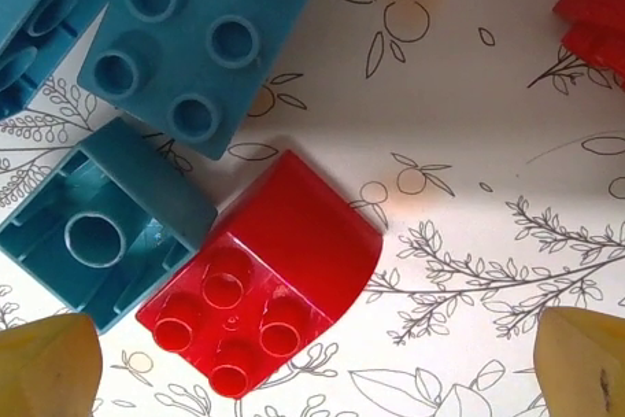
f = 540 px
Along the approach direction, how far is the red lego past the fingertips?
19 mm in the pointing direction.
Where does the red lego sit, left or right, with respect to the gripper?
That's left.
